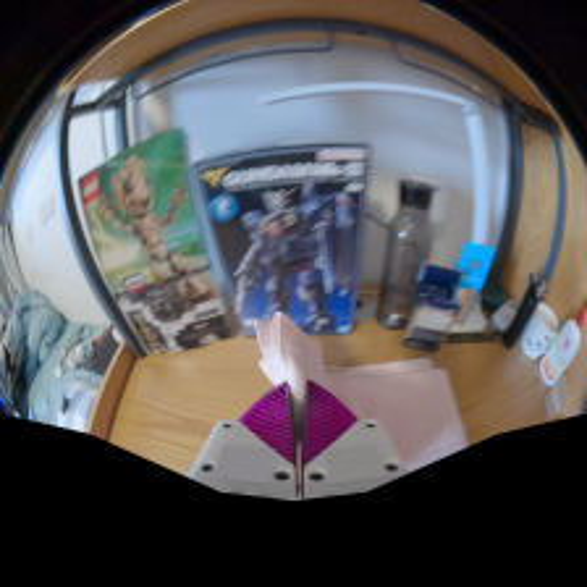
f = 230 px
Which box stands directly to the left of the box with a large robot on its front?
The green LEGO box with a tree-like figure on it stands to its left.

So how far away from us is the wooden desk at pixel <158, 394> in this picture? Tell me briefly.
Maybe 31.9cm.

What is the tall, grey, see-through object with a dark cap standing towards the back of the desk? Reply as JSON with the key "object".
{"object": "bottle"}

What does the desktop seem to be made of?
Light brown wood

